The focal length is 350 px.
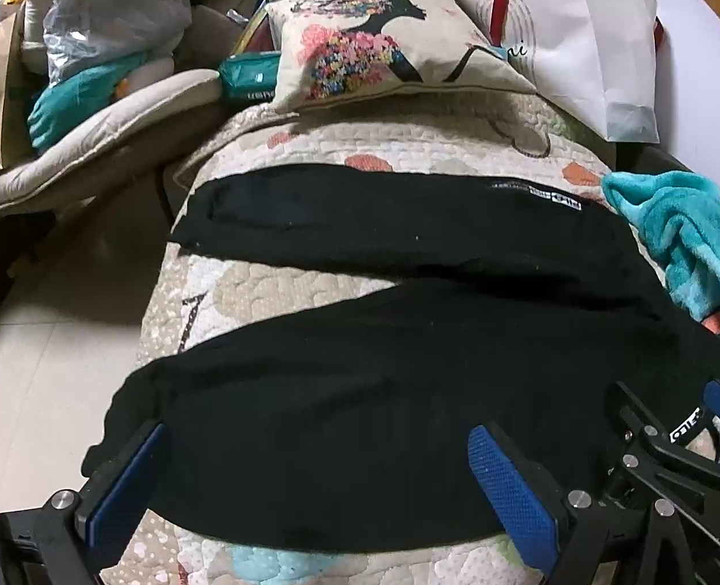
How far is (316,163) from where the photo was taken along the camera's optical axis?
39.3 cm

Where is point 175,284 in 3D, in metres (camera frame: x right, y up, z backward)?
(-0.176, 0.010, -0.305)

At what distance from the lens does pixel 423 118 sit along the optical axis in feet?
1.62

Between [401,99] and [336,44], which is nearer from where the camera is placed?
[336,44]

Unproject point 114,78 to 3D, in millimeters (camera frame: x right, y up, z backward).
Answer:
(-418, 398, -427)

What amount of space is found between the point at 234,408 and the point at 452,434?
0.14m

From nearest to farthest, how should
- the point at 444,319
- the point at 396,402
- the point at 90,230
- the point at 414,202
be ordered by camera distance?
the point at 396,402 → the point at 444,319 → the point at 414,202 → the point at 90,230

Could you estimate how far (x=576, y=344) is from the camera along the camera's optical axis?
0.26 m

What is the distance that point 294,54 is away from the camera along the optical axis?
42.4 centimetres

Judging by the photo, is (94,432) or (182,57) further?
(182,57)

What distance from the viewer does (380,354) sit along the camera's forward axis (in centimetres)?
23.8

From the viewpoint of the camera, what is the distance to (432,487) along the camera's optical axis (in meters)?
0.18

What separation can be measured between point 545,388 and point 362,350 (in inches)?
5.53

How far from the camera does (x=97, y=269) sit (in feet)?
2.56

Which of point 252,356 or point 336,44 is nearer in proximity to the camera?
point 252,356

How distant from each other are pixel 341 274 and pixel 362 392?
0.11m

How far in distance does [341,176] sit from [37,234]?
110.2 centimetres

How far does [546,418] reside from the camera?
21.3cm

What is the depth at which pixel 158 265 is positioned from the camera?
791 millimetres

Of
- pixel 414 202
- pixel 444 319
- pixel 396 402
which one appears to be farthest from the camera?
pixel 414 202

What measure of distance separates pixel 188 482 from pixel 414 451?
5.46 inches

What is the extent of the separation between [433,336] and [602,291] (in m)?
0.19

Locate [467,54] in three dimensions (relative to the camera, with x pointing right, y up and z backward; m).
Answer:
(0.164, 0.344, -0.407)
